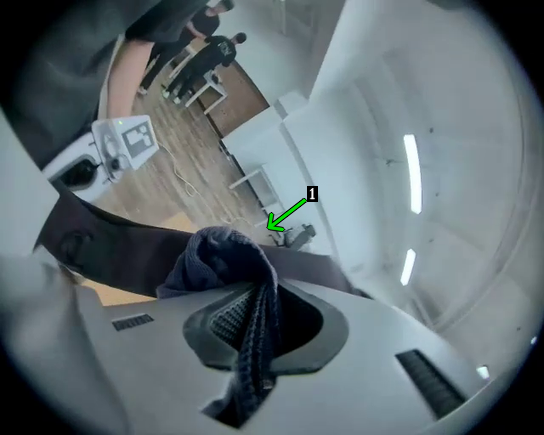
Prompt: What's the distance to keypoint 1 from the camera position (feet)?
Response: 11.1 feet

